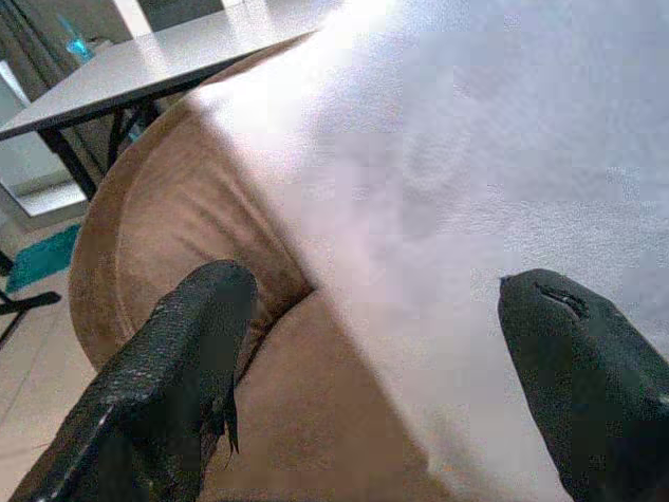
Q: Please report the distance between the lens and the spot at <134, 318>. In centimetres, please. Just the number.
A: 54.2
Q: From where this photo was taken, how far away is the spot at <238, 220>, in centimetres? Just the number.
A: 65.7
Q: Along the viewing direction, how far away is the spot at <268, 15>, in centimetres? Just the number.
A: 98.6
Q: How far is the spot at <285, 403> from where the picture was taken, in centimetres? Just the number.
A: 59.0
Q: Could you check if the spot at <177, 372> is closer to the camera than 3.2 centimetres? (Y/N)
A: N
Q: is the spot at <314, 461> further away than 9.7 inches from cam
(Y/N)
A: Y
